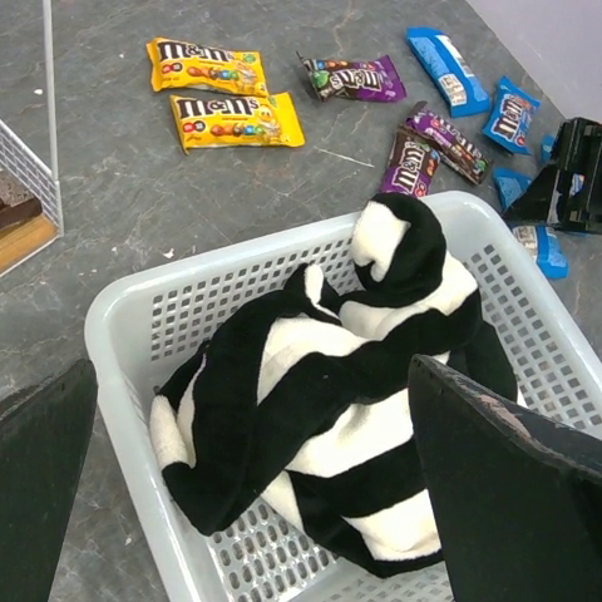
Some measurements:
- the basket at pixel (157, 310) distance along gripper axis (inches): 5.7
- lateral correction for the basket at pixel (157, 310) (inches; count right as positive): -2.5
